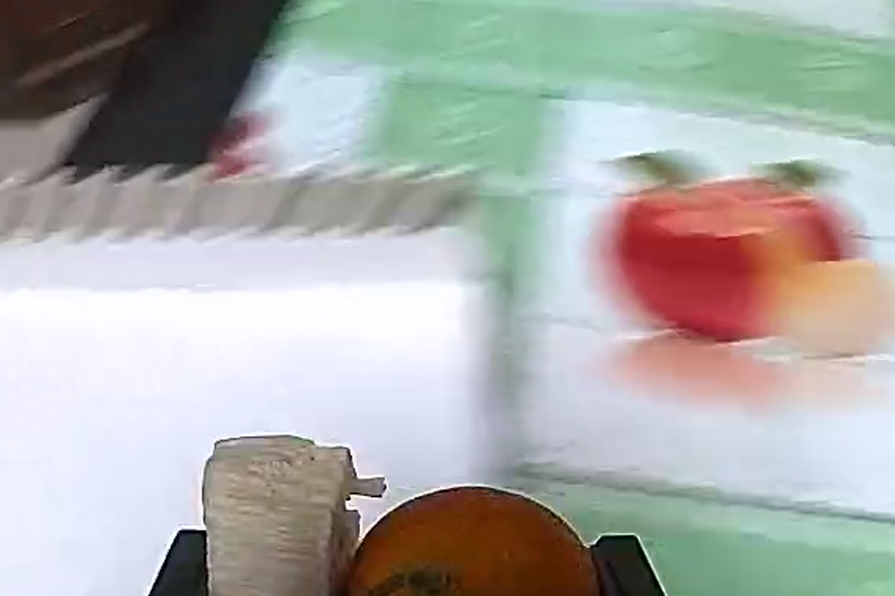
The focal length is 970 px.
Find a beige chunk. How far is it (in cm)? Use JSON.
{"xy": [279, 527], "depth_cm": 10.4}
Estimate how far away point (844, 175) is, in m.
0.28
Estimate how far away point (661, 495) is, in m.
0.22
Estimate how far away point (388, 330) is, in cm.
23.8
